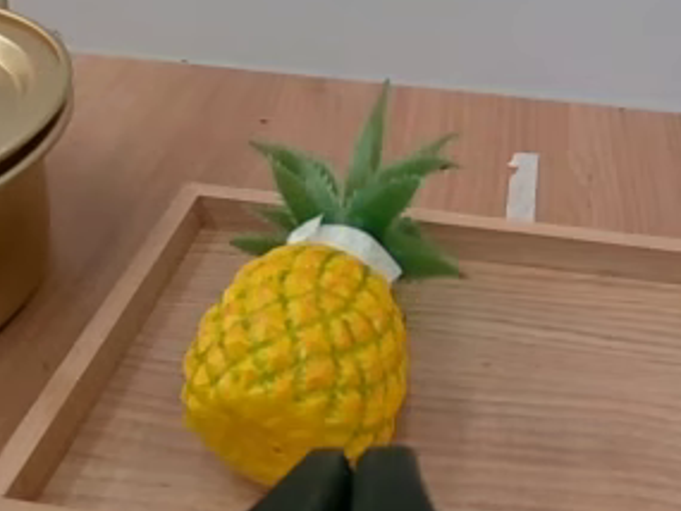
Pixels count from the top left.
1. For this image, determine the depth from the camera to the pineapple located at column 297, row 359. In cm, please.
23.2 centimetres
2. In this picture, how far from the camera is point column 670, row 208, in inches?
15.5 inches
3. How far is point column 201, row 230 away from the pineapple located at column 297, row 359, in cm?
14.8 centimetres
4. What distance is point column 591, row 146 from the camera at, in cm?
43.9 centimetres
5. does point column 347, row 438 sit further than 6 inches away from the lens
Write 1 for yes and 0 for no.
1
